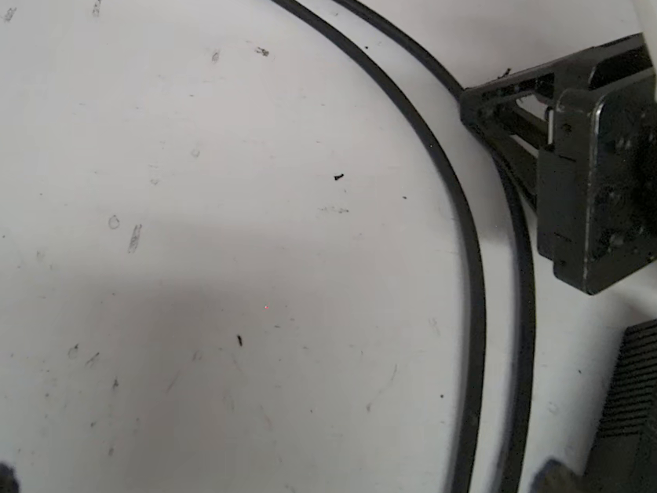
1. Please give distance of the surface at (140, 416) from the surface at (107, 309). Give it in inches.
roughly 1.5 inches
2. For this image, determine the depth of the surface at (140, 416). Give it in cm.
roughly 18.5 centimeters
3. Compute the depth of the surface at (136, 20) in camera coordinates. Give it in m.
roughly 0.243 meters
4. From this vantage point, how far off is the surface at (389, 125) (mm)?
roughly 257 millimeters
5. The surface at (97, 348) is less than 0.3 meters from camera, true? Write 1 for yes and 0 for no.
1
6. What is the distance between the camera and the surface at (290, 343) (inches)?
roughly 8.2 inches
